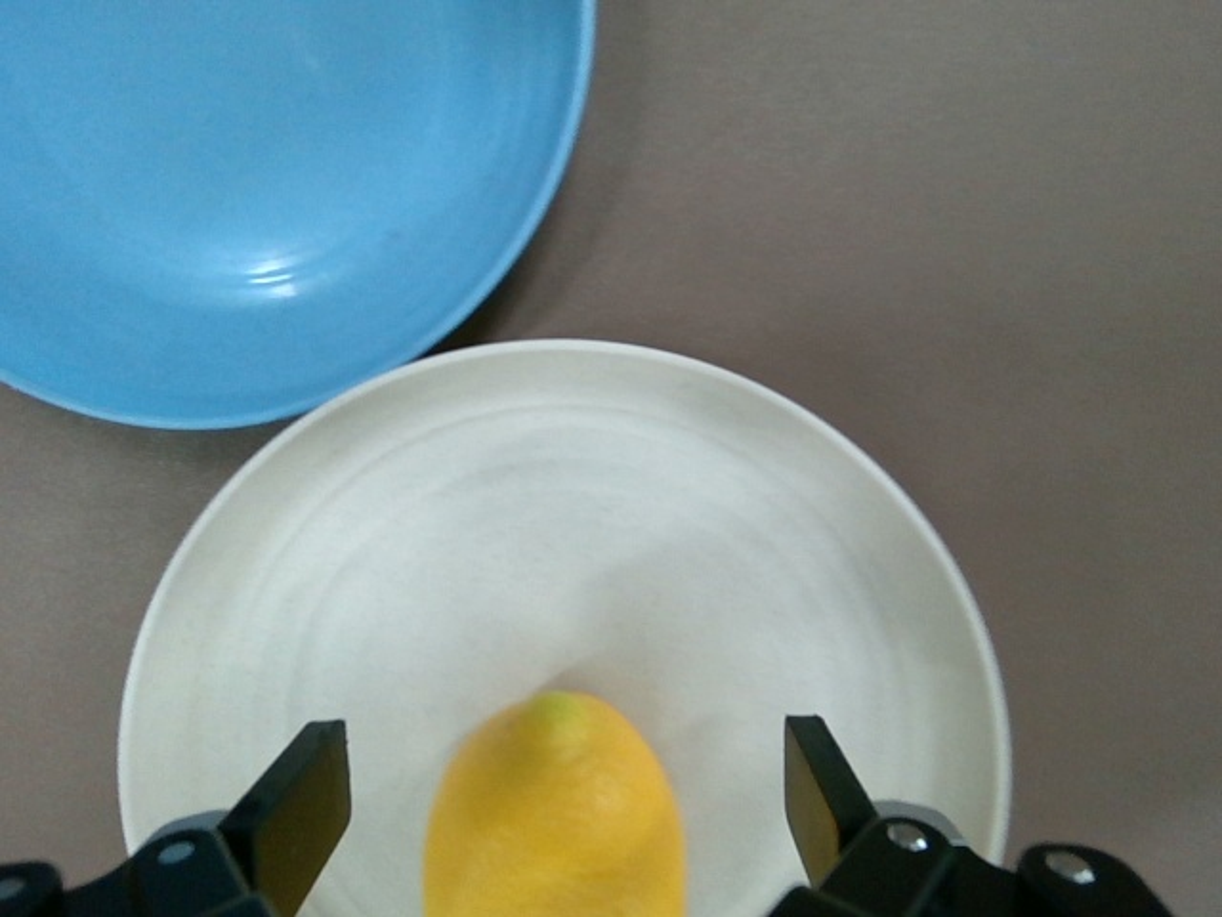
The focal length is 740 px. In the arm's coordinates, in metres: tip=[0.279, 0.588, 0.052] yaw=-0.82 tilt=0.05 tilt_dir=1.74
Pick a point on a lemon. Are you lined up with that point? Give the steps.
Lemon: at (558, 809)
Where the gripper would land: (581, 663)
Error right in the image ~ -0.004 m
Error up in the image ~ -0.021 m
Image right, in the arm's axes = (cos(yaw), sin(yaw)) = (cos(-0.82), sin(-0.82)) = (0.682, -0.731)
Image up, in the arm's axes = (-sin(yaw), cos(yaw)) = (0.731, 0.682)
Move = error right * image right + error up * image up = -0.004 * (0.682, -0.731) + (-0.021) * (0.731, 0.682) = (-0.018, -0.011) m
Goal = tip + move = (0.279, 0.588) + (-0.018, -0.011) = (0.261, 0.577) m
Length of the move = sqrt((-0.018)**2 + (-0.011)**2) = 0.021 m
Lined up (within 0.02 m)? 0.021 >= 0.02, so no
